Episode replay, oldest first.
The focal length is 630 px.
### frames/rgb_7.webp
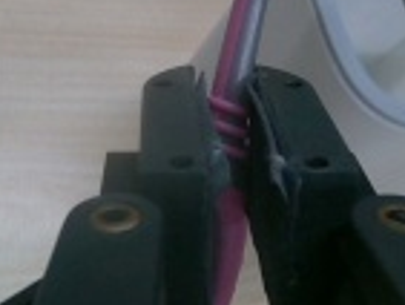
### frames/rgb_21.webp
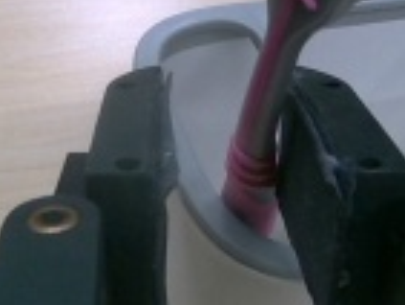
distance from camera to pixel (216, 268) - 10.5 cm
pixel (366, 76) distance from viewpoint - 19.8 cm
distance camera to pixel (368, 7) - 17.4 cm
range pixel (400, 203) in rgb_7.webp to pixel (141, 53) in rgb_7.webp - 19.9 cm
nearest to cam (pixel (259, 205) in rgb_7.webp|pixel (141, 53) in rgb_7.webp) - Pixel (259, 205) in rgb_7.webp
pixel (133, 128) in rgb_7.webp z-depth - 25.1 cm
